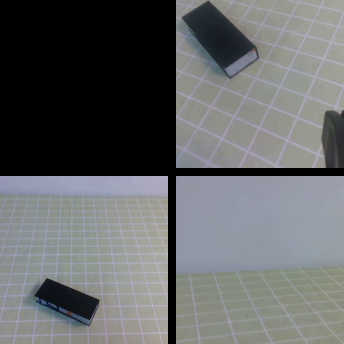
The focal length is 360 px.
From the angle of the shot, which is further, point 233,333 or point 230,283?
point 230,283

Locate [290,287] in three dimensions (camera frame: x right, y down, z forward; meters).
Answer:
(0.059, 0.055, 0.695)

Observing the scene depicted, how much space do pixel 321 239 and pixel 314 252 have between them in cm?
3.3

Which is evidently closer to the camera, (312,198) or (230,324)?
(230,324)

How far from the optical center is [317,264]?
2.689 feet

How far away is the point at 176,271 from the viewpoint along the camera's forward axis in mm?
763

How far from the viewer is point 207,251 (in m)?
0.759

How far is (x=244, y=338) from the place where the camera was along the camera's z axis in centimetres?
51.4

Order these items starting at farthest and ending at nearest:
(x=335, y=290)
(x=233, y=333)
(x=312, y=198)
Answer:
1. (x=312, y=198)
2. (x=335, y=290)
3. (x=233, y=333)

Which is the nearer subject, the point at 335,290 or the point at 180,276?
the point at 335,290

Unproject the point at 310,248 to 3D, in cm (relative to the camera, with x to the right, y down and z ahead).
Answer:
(11.4, -2.6, 80.3)

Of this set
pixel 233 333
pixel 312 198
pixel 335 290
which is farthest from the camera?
pixel 312 198

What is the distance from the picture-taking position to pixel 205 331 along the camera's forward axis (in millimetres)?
538

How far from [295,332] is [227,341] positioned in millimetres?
99

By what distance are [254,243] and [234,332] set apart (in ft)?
0.922

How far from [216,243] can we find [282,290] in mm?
177

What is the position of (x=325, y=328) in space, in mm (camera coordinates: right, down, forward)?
(99, 104, 533)

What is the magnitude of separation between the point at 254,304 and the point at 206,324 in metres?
0.101

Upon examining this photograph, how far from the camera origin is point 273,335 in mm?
518

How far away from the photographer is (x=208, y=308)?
613 millimetres

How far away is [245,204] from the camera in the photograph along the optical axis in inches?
29.02

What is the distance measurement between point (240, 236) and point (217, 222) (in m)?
0.055

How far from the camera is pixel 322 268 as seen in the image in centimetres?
80.7
